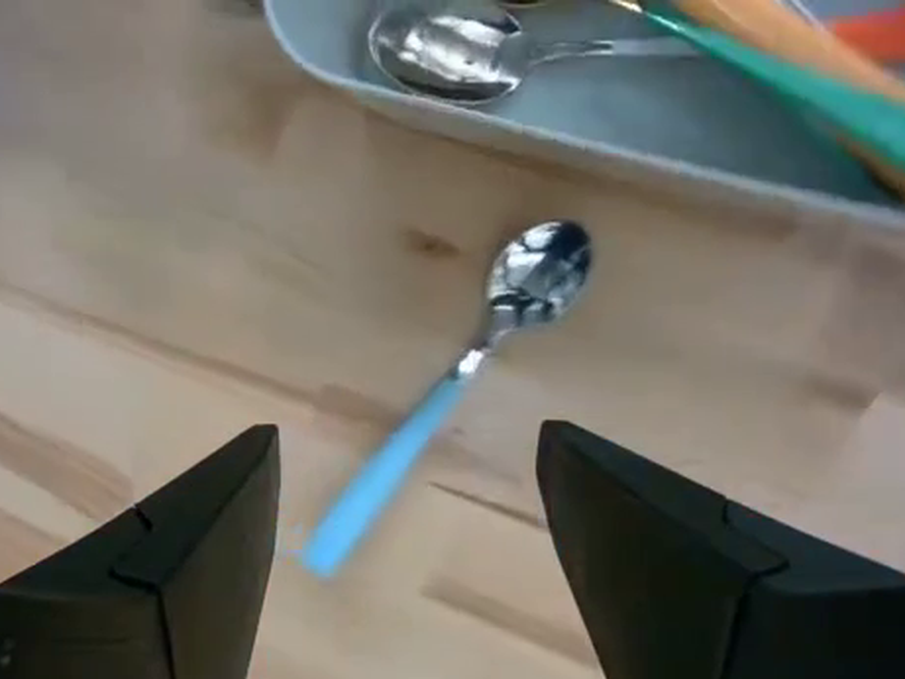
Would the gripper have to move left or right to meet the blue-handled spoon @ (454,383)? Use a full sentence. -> With respect to the fingers, the blue-handled spoon @ (454,383) is located on the right.
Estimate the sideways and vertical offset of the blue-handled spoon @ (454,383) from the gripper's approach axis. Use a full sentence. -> To line the gripper up with the blue-handled spoon @ (454,383) in its own frame, it should move 0.9 inches to the right and 1.5 inches down.
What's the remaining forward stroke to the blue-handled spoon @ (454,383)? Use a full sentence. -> In the gripper's forward direction, the gap from the tips to the blue-handled spoon @ (454,383) measures 4.7 inches.
